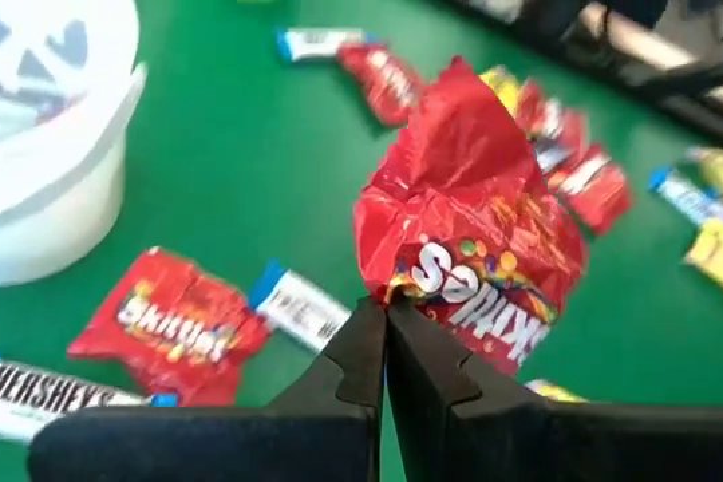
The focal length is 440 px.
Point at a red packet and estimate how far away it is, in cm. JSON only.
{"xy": [176, 326], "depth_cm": 22.5}
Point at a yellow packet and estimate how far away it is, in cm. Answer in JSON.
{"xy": [509, 85], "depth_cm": 42.3}
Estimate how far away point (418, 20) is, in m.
0.44
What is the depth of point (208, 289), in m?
0.24
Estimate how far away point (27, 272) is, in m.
0.21
